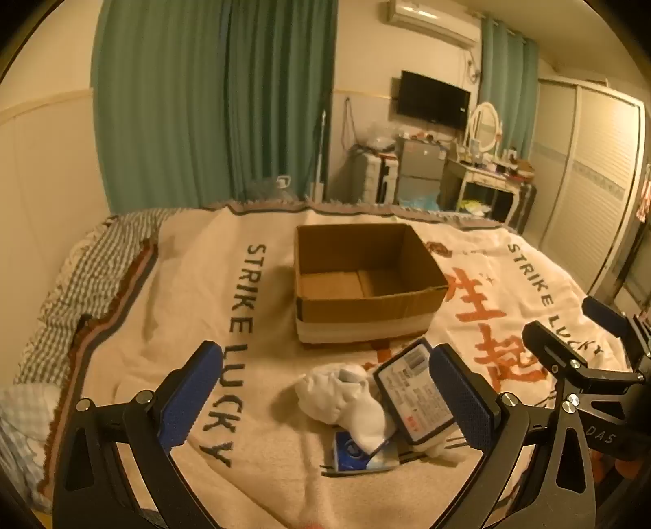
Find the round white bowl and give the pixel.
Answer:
This photo doesn't show any round white bowl.
Distance between the surface at (351, 309) and the cream blanket at pixel (195, 325) please
Answer:
0.25 m
Find a small blue-and-white packet and give the pixel.
Answer:
(358, 452)
